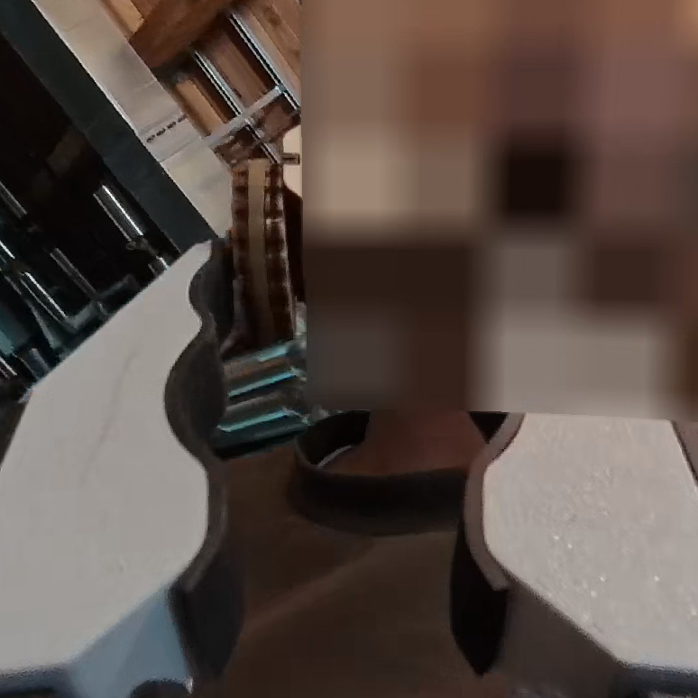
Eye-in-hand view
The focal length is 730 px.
Operator: Give an estimate of the distance between point (63, 500) and point (38, 218). (in mm)
Robot: 5055
Operator: Estimate how far from the lens point (63, 500) is. (in mm)
Robot: 80
Operator: What's the depth of point (38, 218) in this frame, in mm?
Robot: 4654
Operator: Judge whether point (53, 378) lies more than 43 mm away from the camera. (yes/no)
Robot: yes
Operator: Guess how far point (694, 464) is from the lens. (in mm)
Robot: 84
